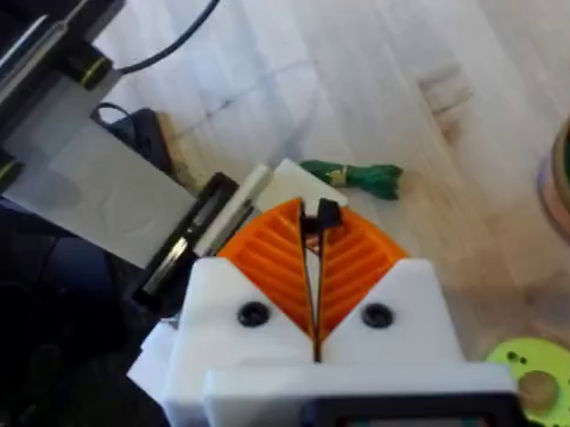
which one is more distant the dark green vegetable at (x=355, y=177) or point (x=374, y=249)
The dark green vegetable at (x=355, y=177) is the more distant one.
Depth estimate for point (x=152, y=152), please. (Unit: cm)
About 52.5 centimetres.
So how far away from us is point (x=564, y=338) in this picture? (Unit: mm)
Roughly 379 millimetres.
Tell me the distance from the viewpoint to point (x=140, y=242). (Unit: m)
The depth is 0.268 metres.
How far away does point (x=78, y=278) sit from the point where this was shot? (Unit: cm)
About 52.9 centimetres.
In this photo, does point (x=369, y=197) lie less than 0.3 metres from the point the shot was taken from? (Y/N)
N
